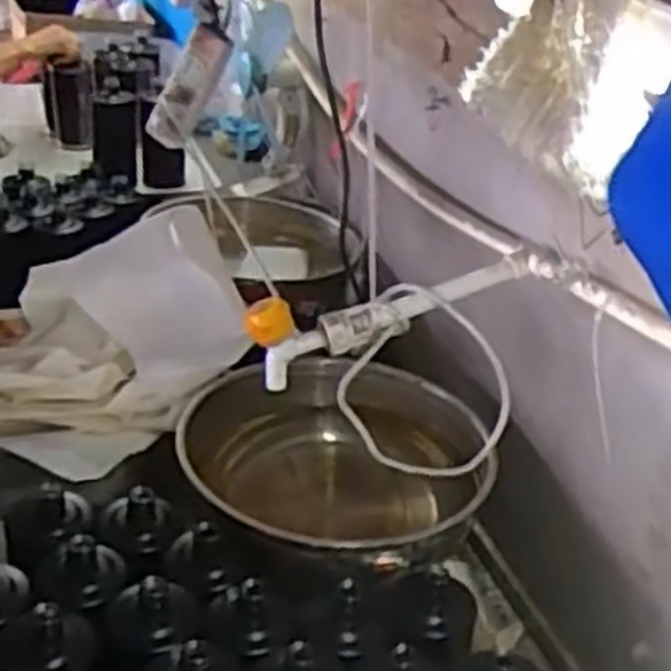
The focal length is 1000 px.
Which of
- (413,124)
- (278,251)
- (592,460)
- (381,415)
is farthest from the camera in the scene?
(278,251)

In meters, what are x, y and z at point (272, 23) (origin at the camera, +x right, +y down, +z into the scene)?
(-0.101, -0.509, 1.623)

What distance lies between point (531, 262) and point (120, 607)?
1.591 feet

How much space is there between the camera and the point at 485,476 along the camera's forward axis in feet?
3.24

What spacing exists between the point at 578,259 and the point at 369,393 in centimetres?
33.1

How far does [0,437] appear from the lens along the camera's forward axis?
109.1 centimetres

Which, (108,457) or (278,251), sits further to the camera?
(278,251)

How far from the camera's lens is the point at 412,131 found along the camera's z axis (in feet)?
4.34

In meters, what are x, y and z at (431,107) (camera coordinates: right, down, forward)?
(0.124, -0.293, 1.266)

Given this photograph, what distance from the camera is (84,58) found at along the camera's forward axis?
1964 millimetres

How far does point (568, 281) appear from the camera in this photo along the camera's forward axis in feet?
2.96

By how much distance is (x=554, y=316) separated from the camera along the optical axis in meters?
1.01

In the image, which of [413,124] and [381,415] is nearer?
[381,415]

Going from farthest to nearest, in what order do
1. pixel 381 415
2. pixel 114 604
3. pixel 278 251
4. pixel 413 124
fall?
pixel 278 251 > pixel 413 124 > pixel 381 415 > pixel 114 604

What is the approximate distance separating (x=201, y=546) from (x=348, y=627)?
16.6 centimetres

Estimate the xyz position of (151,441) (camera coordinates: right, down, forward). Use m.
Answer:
(-0.195, 0.113, 1.088)

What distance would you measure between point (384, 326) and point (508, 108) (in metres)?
0.49

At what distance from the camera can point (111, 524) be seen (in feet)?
3.14

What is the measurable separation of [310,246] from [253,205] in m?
0.12

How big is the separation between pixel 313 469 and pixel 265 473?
0.06m

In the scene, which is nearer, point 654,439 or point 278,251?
point 654,439

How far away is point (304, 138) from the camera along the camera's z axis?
1700 millimetres

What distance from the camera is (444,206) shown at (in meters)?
1.13
